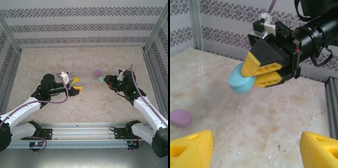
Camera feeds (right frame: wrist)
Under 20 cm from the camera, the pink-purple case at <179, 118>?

No.

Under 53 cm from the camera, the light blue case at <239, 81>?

Yes.

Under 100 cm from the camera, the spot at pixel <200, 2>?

Yes.

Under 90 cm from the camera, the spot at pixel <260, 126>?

Yes.

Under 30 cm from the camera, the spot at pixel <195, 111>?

No.

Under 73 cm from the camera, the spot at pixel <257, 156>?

Yes.

